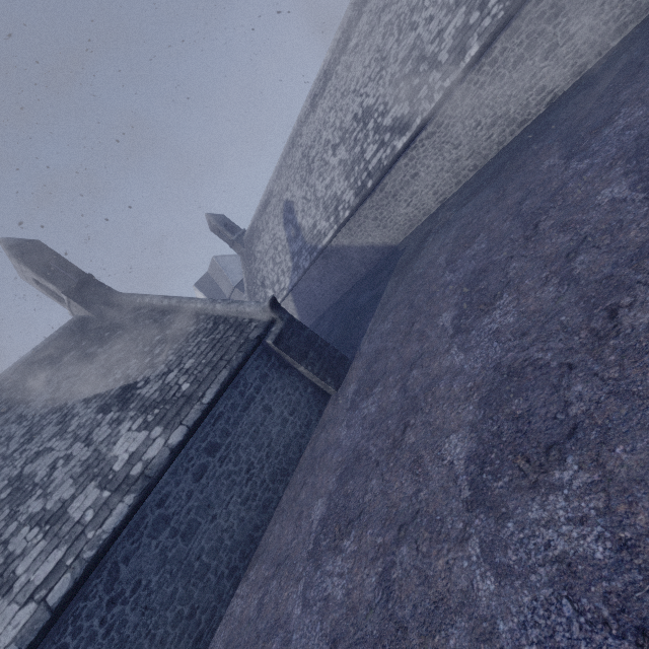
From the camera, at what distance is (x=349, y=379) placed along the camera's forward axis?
9602 mm

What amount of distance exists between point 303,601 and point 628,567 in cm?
439

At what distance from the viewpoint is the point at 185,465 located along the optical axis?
746cm

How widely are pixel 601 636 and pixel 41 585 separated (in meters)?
8.38

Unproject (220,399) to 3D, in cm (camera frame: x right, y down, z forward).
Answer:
(-271, 194, 846)

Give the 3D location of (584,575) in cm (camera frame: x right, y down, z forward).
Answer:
(197, 190, 246)

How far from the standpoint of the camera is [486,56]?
410 inches

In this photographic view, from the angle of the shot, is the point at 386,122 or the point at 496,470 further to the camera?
the point at 386,122

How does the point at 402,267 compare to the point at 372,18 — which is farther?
the point at 372,18

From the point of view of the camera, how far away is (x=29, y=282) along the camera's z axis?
44.3ft

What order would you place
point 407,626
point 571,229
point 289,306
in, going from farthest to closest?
point 289,306 → point 571,229 → point 407,626

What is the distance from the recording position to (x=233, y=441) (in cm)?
816

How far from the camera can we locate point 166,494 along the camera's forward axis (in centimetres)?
709

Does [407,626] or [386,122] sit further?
[386,122]

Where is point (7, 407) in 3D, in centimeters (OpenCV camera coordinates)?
(-975, 254, 998)

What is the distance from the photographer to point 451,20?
36.3 ft

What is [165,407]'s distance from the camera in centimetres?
834

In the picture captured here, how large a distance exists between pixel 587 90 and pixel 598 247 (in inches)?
288

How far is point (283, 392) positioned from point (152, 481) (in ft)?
12.2

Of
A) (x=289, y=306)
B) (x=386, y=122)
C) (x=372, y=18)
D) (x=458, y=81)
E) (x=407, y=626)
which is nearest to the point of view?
(x=407, y=626)

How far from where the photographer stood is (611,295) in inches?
152

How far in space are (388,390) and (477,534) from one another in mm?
3772

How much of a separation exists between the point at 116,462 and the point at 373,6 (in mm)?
20334
